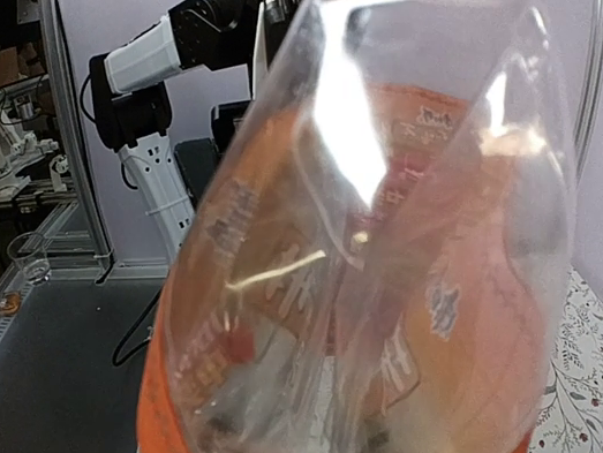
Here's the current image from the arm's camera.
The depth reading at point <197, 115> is 64.7cm.
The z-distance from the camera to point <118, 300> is 67.7cm.
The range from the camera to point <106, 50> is 55.5cm.
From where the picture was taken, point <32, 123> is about 72.3cm away.
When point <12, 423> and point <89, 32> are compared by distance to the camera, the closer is point <12, 423>.
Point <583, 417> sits 43.3cm from the camera.
